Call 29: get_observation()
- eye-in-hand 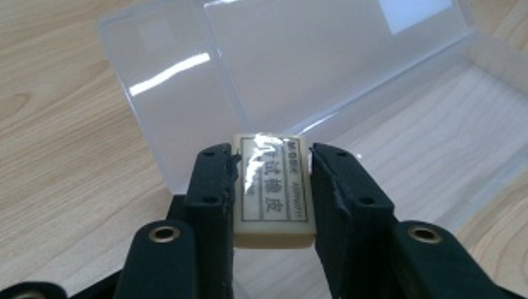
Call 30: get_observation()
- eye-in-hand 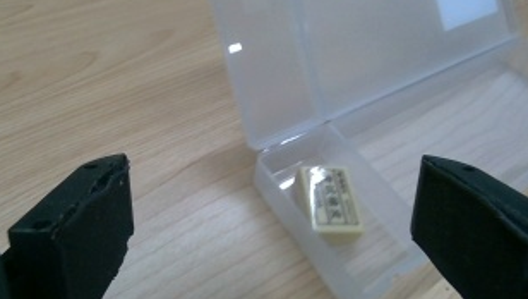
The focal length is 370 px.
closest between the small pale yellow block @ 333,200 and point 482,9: small pale yellow block @ 333,200
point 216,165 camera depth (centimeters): 18
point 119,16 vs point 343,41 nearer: point 343,41
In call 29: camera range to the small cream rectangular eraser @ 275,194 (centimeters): 9
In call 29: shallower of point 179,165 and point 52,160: point 179,165
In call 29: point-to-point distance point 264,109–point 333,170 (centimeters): 8
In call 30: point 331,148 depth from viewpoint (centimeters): 18
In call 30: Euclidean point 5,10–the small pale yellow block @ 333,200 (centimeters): 23
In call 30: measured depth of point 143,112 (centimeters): 19
